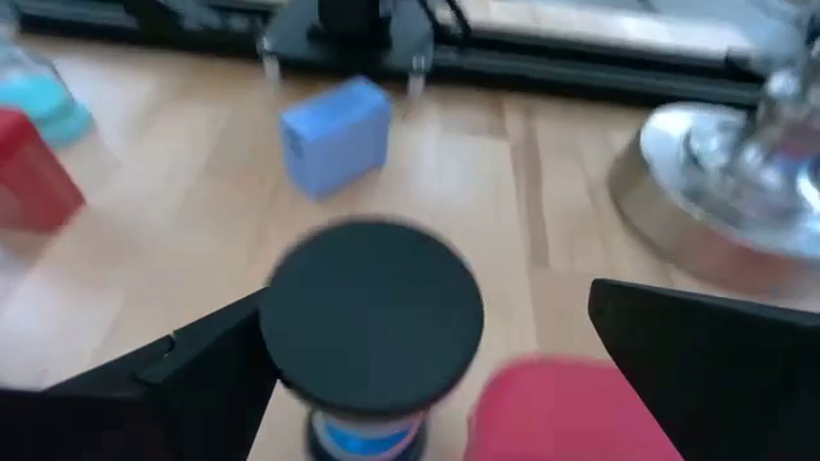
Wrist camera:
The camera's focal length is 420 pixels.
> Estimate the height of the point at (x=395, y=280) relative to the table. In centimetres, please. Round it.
10cm
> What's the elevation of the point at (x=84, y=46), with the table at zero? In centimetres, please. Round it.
0cm
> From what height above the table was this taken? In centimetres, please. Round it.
18cm
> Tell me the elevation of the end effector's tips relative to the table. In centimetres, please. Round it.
8cm
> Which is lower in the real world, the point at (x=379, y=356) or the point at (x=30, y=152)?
the point at (x=30, y=152)
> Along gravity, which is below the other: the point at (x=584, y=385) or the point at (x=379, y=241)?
the point at (x=584, y=385)
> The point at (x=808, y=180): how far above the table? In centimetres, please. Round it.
5cm
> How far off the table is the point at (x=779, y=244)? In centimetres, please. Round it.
3cm
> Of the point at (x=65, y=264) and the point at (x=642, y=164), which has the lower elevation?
the point at (x=65, y=264)
